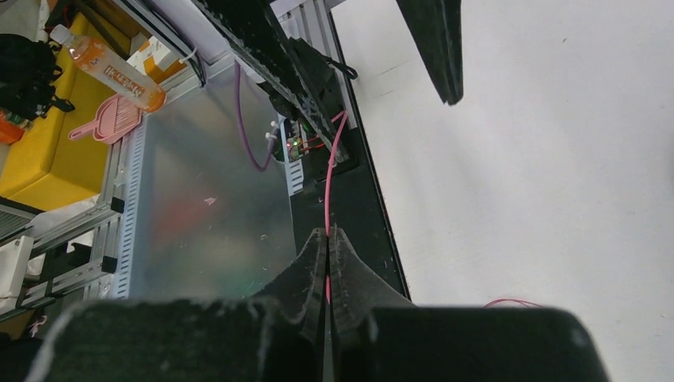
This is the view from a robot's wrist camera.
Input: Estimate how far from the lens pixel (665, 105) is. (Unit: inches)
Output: 14.6
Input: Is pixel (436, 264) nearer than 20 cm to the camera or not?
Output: no
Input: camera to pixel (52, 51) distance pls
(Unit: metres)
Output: 2.418
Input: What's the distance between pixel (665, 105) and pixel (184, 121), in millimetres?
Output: 753
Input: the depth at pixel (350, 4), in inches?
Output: 25.7
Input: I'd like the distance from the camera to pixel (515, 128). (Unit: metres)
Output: 0.431
